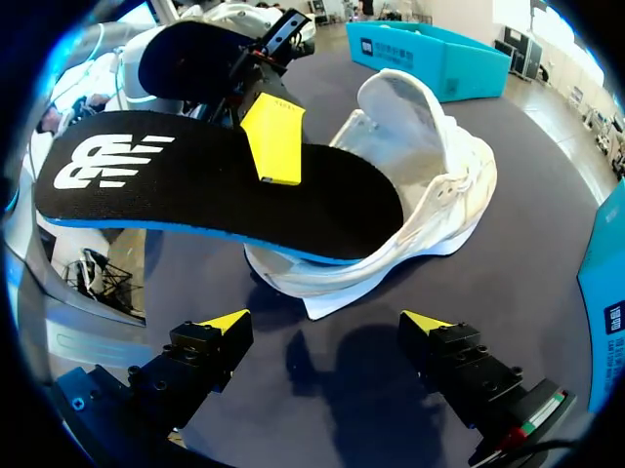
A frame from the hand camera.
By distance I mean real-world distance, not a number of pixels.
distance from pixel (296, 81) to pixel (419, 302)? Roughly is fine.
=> Somewhere around 579 mm.
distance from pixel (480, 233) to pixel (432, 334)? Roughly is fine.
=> Somewhere around 185 mm.
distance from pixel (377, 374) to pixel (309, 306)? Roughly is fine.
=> Somewhere around 93 mm.
